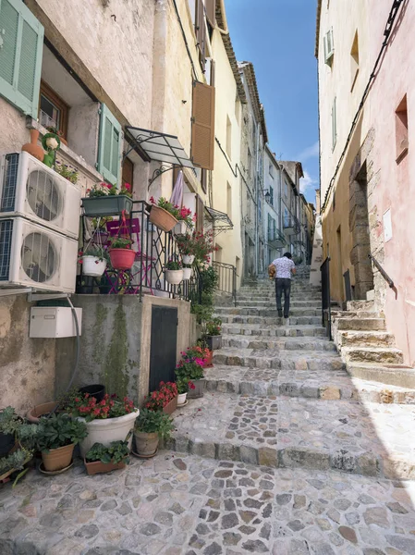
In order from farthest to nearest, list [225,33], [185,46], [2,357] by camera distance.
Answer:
[225,33], [185,46], [2,357]

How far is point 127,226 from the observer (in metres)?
3.86

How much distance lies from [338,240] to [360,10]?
5.16 metres

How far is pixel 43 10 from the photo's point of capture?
135 inches

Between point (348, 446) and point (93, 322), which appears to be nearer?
point (348, 446)

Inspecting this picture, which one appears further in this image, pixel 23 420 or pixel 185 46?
pixel 185 46

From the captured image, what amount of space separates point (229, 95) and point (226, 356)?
11.1m

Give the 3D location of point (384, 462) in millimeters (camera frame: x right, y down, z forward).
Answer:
(1451, 1515, 2641)

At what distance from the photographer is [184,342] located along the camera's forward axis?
4.87 meters

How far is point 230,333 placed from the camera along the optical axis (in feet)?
23.3

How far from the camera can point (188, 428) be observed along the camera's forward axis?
3.33 m

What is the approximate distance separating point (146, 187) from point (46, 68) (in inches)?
98.6

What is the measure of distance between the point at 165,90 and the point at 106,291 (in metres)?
4.51

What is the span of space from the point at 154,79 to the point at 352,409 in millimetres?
6514

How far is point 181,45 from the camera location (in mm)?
7355

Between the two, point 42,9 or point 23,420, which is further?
point 42,9

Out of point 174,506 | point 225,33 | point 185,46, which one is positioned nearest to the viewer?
point 174,506

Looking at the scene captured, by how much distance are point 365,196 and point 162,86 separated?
4740 mm

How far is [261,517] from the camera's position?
7.14 ft

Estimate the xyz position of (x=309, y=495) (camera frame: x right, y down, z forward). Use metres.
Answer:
(0.76, 1.62, 2.40)

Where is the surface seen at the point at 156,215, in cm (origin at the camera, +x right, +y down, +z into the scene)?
(-62, -75, 396)

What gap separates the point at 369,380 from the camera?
4344 mm

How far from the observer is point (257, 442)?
299cm
